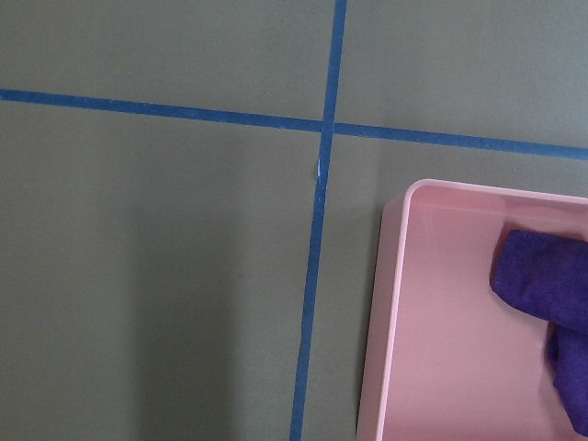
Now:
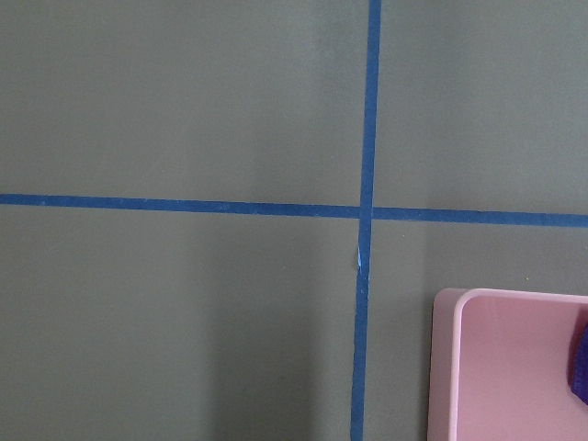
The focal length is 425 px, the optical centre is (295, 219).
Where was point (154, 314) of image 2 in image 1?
[118, 214]
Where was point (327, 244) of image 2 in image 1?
[290, 155]
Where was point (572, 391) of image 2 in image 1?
[492, 290]
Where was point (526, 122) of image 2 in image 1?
[475, 54]
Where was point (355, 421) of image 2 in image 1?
[306, 315]
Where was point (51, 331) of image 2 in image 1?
[9, 227]
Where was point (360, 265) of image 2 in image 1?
[319, 175]
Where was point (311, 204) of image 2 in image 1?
[277, 116]
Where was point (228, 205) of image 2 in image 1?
[196, 111]
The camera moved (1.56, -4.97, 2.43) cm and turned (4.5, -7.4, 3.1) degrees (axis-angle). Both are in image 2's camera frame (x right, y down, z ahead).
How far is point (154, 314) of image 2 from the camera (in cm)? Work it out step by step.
In image 1: (118, 214)
Lens distortion: small
With the camera's turn undone = (118, 214) rotated by (-4.5, 7.4, -3.1) degrees = (180, 255)
Shift in y = 255 − 314 = -59 px
Pixels from centre = 255 − 219 = 36 px
Depth = (focal length × move down − pixels from centre × move ahead) / shift = (425 × (-4.97) − 36 × 2.43) / (-59) = (-2112.25 − 87.48) / (-59) = -2199.73 / (-59) = 37.3 cm
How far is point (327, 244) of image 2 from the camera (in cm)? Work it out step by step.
In image 1: (290, 155)
Lens distortion: small
With the camera's turn undone = (290, 155) rotated by (-4.5, 7.4, -3.1) degrees = (342, 187)
Shift in y = 187 − 244 = -57 px
Pixels from centre = 187 − 219 = -32 px
Depth = (focal length × move down − pixels from centre × move ahead) / shift = (425 × (-4.97) − (-32) × 2.43) / (-57) = (-2112.25 − (-77.76)) / (-57) = -2034.49 / (-57) = 35.7 cm
